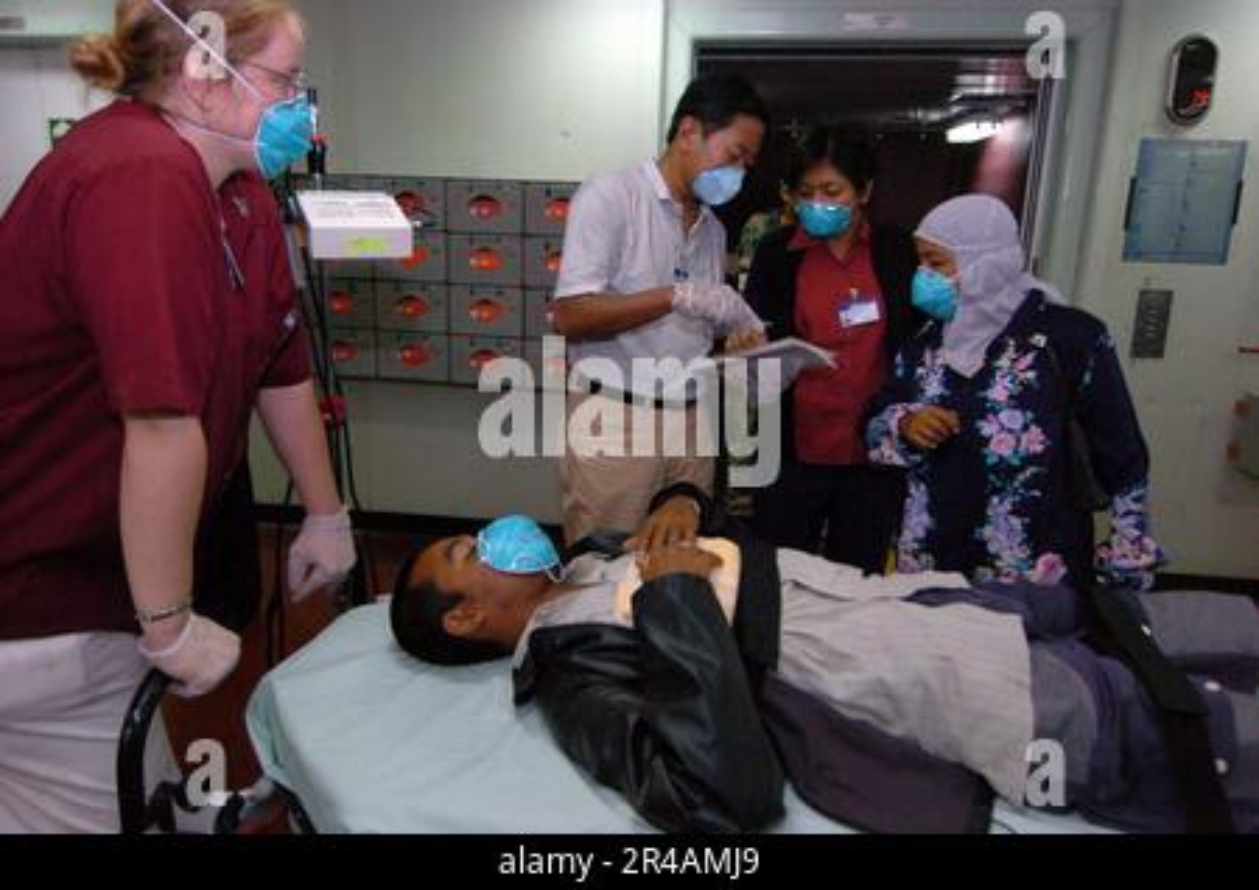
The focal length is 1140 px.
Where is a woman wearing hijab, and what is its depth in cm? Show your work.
Location: (1008, 418)
Endpoints: (947, 205), (1056, 580)
Size in pixels = √((1056 - 947)² + (580 - 205)²) = 391 px
Actual size ≈ 73.5 cm
Distance = focal length × actual size / size in pixels = 1140 × 73.5 / 391 = 214.3 cm
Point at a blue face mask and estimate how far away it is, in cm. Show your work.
Location: (518, 547)
Endpoints: (477, 538), (558, 558)
Size in pixels = √((558 - 477)² + (558 - 538)²) = 83 px
Actual size ≈ 13.7 cm
Distance = focal length × actual size / size in pixels = 1140 × 13.7 / 83 = 188.2 cm
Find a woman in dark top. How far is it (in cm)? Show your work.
Location: (843, 320)
Endpoints: (832, 130), (837, 561)
Size in pixels = √((837 - 832)² + (561 - 130)²) = 431 px
Actual size ≈ 96.2 cm
Distance = focal length × actual size / size in pixels = 1140 × 96.2 / 431 = 254.5 cm
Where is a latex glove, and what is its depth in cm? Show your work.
Location: (197, 656)
Endpoints: (155, 667), (239, 642)
Size in pixels = √((239 - 155)² + (667 - 642)²) = 88 px
Actual size ≈ 11.9 cm
Distance = focal length × actual size / size in pixels = 1140 × 11.9 / 88 = 154.2 cm
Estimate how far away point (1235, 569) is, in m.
3.52
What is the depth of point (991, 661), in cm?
160.9
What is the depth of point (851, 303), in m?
2.51
